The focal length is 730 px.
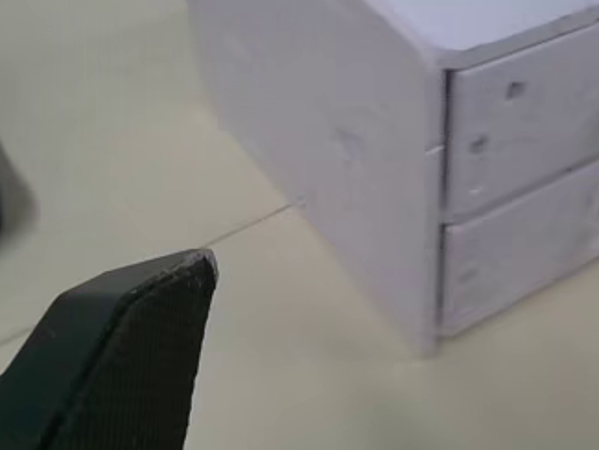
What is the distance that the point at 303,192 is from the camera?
298mm

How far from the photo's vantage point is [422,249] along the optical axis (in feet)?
0.712

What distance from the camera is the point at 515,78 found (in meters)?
0.189

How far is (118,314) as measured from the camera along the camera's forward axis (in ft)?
0.247

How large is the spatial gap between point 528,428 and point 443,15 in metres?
0.134

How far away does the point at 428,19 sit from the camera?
0.621 ft

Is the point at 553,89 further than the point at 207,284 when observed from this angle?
Yes

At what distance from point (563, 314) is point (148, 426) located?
0.215 metres

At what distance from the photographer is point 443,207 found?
20.7 cm

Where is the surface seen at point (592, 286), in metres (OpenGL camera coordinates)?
(0.112, -0.024, -0.270)

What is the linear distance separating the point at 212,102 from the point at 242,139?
1.33 inches

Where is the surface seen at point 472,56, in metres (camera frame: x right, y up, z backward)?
(0.043, 0.043, -0.179)

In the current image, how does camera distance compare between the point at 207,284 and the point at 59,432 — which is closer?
the point at 59,432

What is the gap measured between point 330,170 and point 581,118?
0.289ft

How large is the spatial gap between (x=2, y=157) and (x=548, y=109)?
0.273 metres

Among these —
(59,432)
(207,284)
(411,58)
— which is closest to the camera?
(59,432)

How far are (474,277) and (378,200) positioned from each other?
0.134 feet

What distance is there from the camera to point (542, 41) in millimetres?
188

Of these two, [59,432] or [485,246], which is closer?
[59,432]

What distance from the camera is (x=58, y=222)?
0.333 m

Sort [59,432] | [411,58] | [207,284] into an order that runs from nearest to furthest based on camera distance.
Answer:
[59,432], [207,284], [411,58]

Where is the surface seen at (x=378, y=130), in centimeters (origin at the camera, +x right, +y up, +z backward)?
(2.3, 2.8, -21.3)

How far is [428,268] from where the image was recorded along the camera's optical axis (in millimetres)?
222
